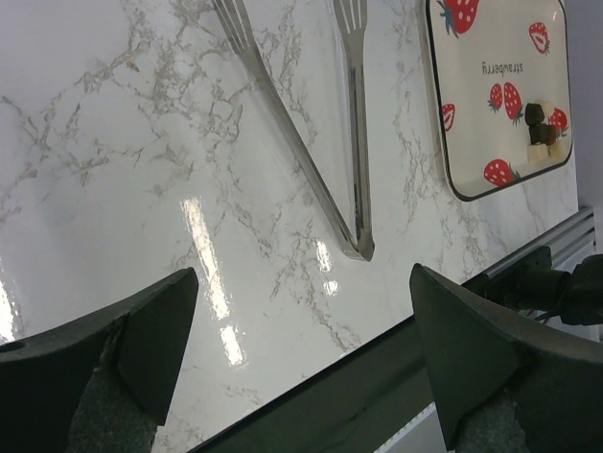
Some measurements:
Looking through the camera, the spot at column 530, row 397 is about 69 mm away.
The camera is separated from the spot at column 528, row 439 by 72 mm.
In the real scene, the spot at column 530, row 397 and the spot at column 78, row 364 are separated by 86 mm, point to point.
